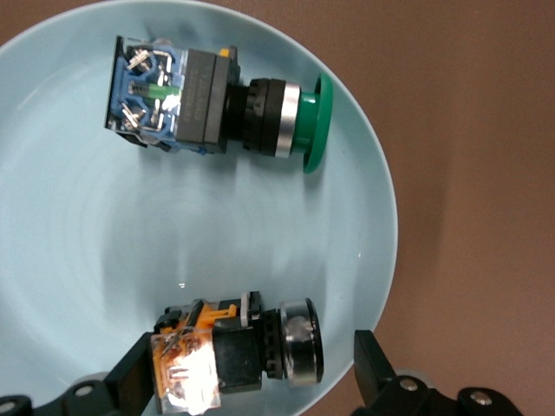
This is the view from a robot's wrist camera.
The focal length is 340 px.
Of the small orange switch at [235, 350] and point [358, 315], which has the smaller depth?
The small orange switch at [235, 350]

